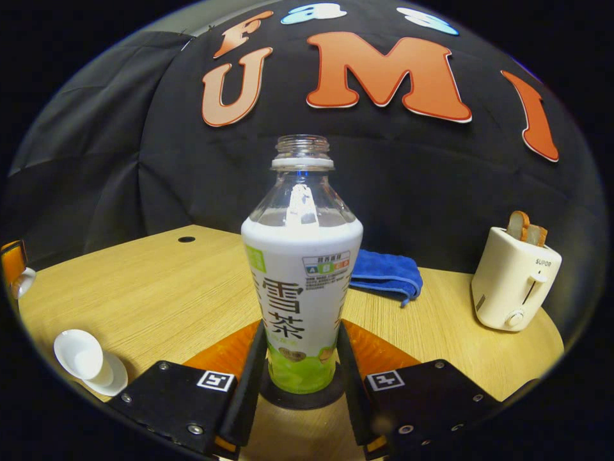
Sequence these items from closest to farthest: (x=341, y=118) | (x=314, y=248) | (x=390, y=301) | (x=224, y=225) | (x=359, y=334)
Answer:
(x=314, y=248) → (x=359, y=334) → (x=390, y=301) → (x=341, y=118) → (x=224, y=225)

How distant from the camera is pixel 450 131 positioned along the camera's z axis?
0.890 feet

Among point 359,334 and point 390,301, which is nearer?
point 359,334

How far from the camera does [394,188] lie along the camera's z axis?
0.369m

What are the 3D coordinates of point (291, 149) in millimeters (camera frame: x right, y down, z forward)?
(-6, -38, 79)

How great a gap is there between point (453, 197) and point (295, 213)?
1.258 ft

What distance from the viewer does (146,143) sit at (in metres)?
0.609

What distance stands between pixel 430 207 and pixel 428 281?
16.5cm

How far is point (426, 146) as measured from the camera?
30.8 centimetres

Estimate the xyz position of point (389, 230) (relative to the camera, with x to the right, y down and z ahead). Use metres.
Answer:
(0.171, -0.001, 0.402)

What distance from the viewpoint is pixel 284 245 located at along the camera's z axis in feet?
0.223

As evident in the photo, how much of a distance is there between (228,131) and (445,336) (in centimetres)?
67.9

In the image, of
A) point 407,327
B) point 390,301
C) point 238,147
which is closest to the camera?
point 407,327

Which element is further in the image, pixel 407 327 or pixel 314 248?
pixel 407 327

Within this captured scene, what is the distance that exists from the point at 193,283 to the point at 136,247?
1.035 feet

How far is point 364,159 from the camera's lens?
0.372m

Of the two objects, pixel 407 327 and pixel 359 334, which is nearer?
pixel 359 334

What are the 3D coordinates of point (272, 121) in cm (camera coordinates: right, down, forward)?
(-8.0, -29.1, 42.0)

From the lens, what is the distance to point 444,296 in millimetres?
296

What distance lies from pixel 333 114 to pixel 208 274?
1.406 ft

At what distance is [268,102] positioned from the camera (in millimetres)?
403

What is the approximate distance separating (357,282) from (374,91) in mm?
413

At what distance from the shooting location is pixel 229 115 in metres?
0.456
